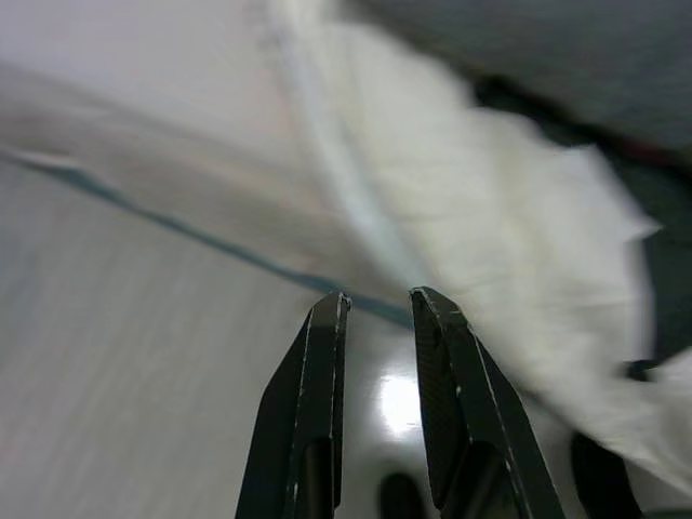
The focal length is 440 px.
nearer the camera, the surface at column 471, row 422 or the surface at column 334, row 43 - the surface at column 471, row 422
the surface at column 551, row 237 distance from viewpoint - 22 cm
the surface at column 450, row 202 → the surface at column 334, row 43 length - 11 cm
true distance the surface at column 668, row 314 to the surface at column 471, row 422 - 20 cm
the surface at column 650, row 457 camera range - 24 cm
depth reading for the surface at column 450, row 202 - 23 cm
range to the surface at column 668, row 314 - 21 cm
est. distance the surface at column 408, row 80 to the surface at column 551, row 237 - 11 cm
